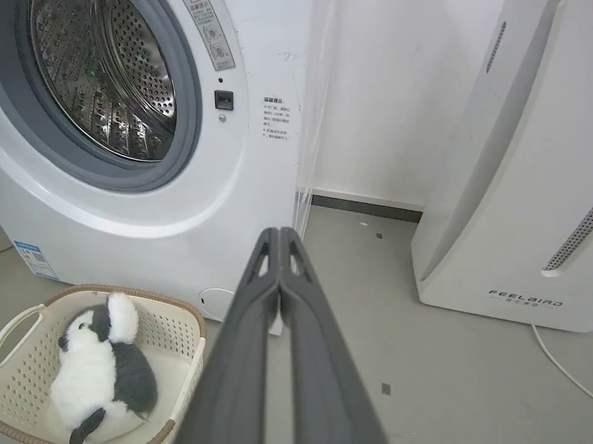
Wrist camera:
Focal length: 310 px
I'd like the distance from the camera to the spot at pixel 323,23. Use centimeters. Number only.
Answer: 36.7
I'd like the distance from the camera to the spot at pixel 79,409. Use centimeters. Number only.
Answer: 39.8
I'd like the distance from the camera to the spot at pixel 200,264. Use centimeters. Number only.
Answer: 52.3
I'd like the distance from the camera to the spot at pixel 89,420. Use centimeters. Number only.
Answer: 39.5
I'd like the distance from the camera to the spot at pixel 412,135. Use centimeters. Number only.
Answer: 83.7
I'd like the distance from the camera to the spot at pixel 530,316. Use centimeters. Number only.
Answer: 69.1
